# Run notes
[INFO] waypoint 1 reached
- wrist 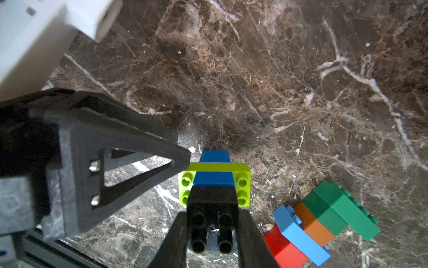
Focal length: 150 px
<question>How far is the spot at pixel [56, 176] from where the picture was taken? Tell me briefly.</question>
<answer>2.9 inches.</answer>
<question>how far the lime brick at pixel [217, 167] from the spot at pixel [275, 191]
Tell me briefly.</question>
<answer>Roughly 4.2 inches in a straight line.</answer>
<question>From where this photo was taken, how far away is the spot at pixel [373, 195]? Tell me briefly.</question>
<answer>7.6 inches, roughly.</answer>
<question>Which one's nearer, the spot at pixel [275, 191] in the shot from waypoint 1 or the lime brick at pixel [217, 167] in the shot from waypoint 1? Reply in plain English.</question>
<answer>Going with the lime brick at pixel [217, 167] in the shot from waypoint 1.</answer>
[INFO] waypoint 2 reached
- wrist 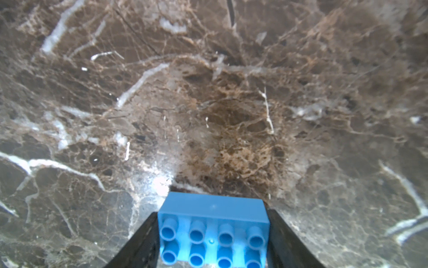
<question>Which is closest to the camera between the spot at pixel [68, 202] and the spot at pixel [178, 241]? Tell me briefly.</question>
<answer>Closer: the spot at pixel [178, 241]</answer>
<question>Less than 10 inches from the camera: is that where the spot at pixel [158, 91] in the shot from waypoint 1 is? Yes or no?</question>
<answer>Yes</answer>
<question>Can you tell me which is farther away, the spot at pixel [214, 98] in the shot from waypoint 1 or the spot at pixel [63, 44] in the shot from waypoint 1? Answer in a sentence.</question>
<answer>The spot at pixel [214, 98] in the shot from waypoint 1 sits farther back.</answer>
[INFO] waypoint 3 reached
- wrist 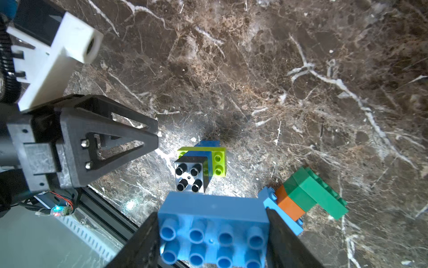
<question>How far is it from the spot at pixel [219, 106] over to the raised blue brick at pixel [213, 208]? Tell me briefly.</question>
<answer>About 6.5 inches.</answer>
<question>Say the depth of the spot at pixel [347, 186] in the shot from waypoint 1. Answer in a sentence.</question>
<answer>It's 7.6 inches away.</answer>
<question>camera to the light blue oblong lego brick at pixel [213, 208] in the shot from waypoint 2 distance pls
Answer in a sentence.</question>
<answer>The light blue oblong lego brick at pixel [213, 208] in the shot from waypoint 2 sits about 3.6 inches away.</answer>
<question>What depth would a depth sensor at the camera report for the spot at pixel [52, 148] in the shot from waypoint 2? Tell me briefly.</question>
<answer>About 4.2 inches from the camera.</answer>
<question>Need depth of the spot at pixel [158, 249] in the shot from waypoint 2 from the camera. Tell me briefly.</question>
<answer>3.4 inches or so.</answer>
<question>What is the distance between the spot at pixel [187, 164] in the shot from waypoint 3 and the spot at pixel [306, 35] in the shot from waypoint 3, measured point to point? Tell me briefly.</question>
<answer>Straight line: 8.4 inches.</answer>
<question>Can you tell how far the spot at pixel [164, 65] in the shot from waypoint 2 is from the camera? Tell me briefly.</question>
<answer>Looks like 3.5 inches.</answer>
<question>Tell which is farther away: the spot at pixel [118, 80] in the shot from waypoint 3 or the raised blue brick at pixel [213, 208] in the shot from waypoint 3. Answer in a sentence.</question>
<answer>The spot at pixel [118, 80] in the shot from waypoint 3 is further away.</answer>
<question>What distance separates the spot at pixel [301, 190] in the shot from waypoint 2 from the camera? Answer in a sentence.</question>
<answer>Its depth is about 3.8 inches.</answer>
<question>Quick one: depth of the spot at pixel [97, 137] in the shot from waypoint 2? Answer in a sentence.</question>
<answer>It's 4.0 inches away.</answer>
